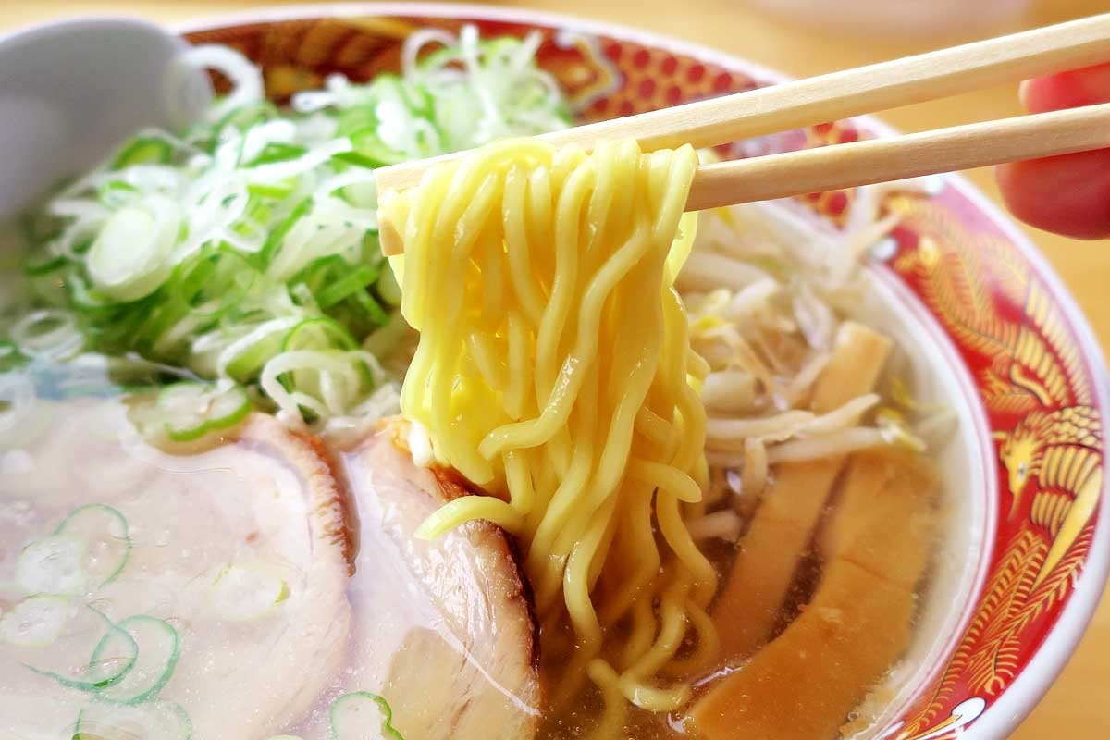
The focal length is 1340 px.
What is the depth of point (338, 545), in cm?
22.5
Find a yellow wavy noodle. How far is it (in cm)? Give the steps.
Position in the image: (568, 397)
Edge pixels: (511, 144), (644, 708)
Size in the image = √((644 - 511)² + (708 - 144)²) = 579 px
True size ≈ 9.0 cm
Distance from the camera = focal length · true size / size in the image = 1340 · 9.0 / 579 = 20.8 cm
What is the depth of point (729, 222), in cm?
29.1
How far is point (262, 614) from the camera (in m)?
0.220
